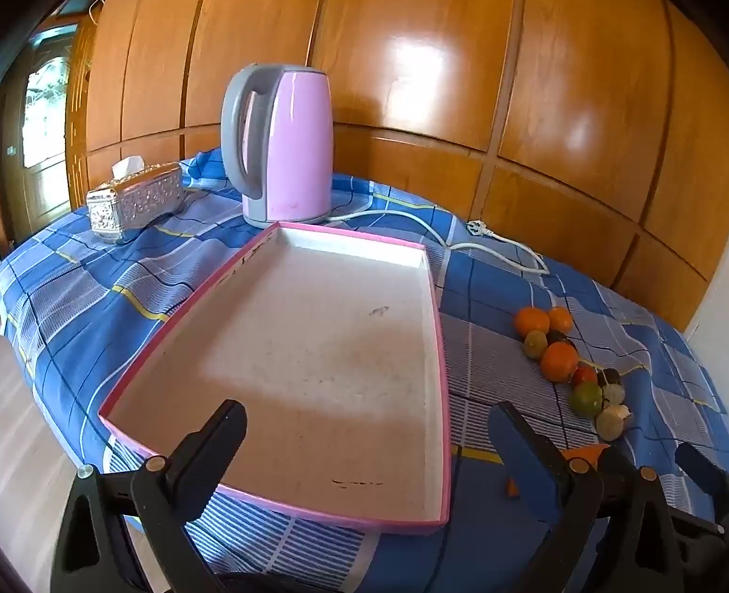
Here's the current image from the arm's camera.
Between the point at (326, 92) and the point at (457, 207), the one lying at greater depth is the point at (457, 207).
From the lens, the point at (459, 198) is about 537 mm away.
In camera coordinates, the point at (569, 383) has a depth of 227 mm.
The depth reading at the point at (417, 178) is 539 mm.
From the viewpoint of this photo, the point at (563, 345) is 225 mm away.
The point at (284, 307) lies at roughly 253 mm from the camera.
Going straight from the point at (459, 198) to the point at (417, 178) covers 93 mm.
